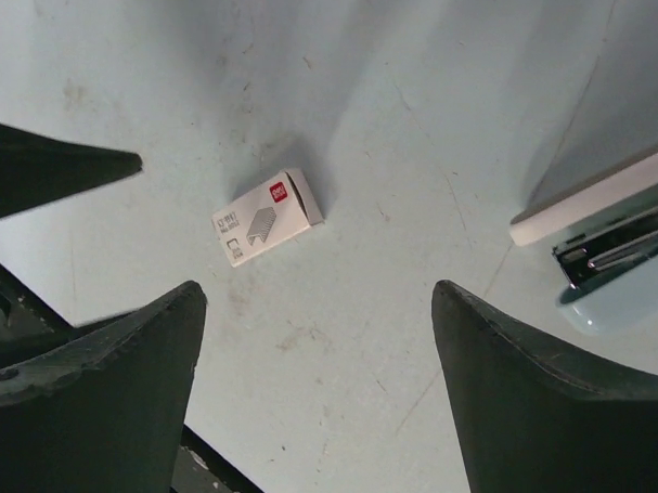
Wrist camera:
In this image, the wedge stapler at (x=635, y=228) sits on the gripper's right.
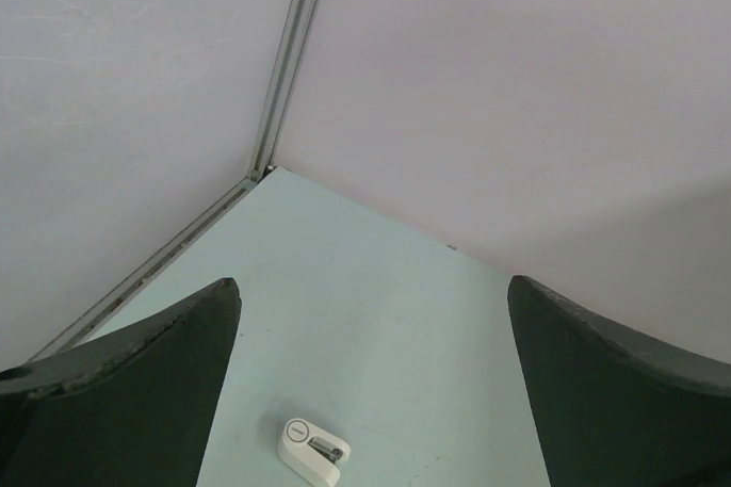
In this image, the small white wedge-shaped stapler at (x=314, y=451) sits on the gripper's left.
